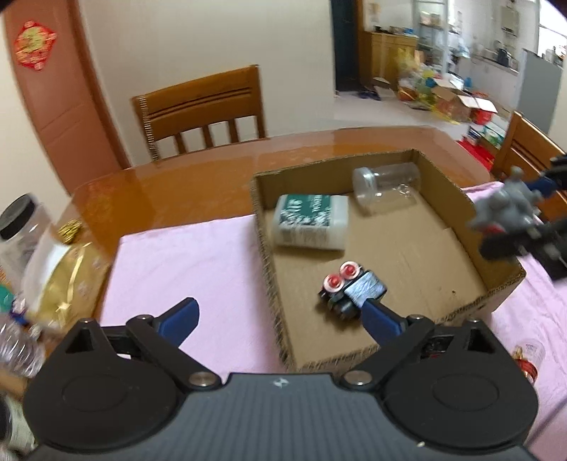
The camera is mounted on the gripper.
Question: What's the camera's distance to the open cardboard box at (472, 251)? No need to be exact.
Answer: About 26 centimeters.

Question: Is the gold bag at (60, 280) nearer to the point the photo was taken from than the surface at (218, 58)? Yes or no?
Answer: yes

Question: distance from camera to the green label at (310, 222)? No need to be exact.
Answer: 28 centimeters.

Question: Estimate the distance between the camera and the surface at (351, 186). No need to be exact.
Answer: 37 centimeters from the camera.

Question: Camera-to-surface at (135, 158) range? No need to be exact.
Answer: Depth: 196 centimeters.

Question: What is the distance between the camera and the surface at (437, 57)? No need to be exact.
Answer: The depth is 266 centimeters.

